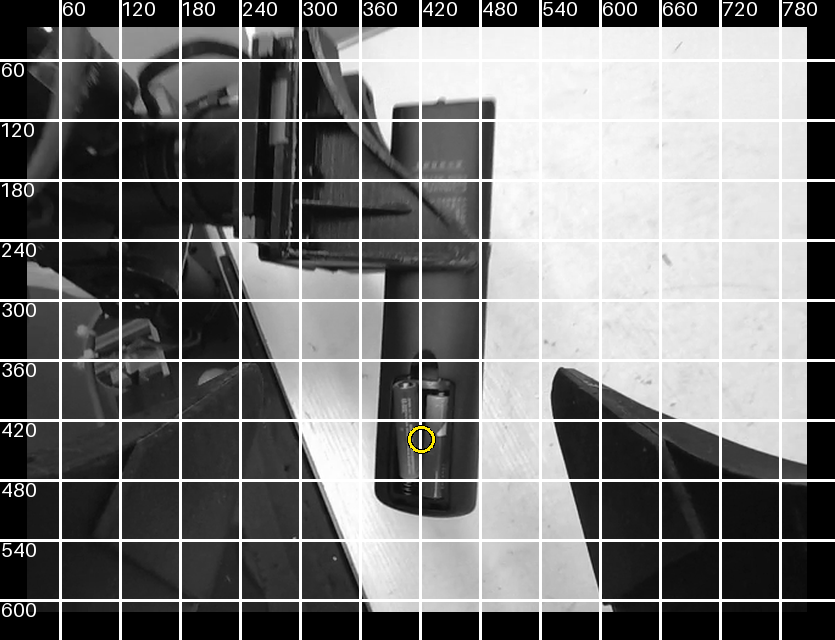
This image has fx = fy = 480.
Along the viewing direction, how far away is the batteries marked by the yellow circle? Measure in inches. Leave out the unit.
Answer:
8
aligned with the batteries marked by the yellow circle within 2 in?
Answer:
no
